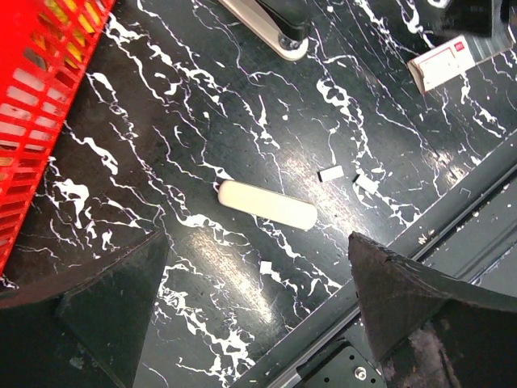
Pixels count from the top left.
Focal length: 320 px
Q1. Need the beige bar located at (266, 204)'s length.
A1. 0.106 metres

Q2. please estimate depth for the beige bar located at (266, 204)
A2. 0.321 metres

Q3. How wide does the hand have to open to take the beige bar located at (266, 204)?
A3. 0.029 metres

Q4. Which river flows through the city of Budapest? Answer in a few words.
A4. The Danube

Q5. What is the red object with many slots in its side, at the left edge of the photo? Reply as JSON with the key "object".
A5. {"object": "plastic basket"}

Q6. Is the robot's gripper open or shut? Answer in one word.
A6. Open

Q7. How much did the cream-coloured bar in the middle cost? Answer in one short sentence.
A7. I can't tell its price from the photo.

